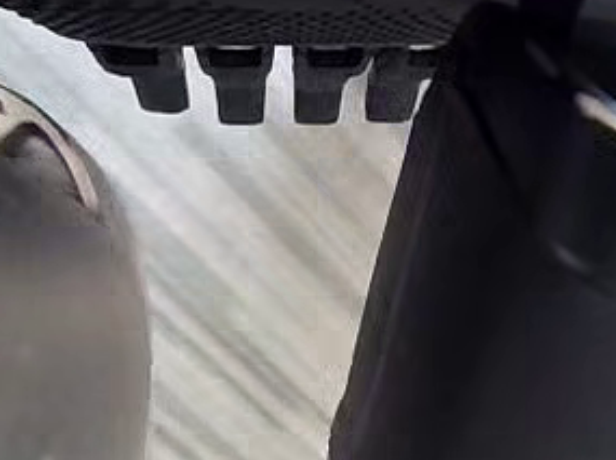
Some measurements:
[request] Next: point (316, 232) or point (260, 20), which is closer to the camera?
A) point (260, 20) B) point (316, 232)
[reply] A
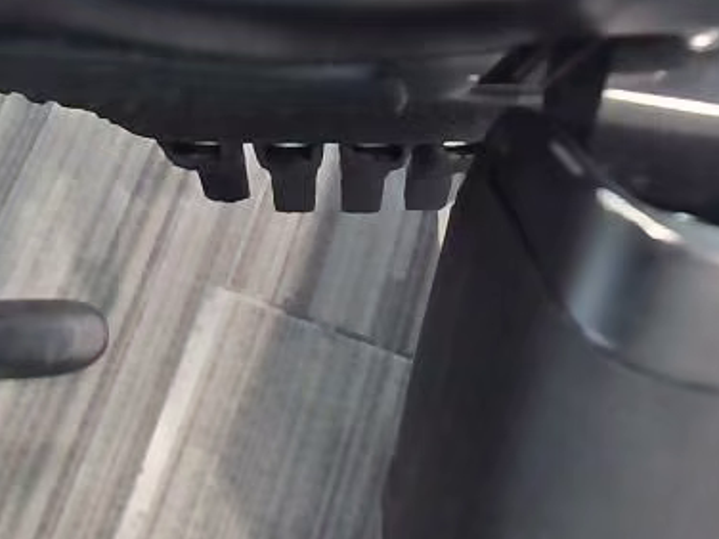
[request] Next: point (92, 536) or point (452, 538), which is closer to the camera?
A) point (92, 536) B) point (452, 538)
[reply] B
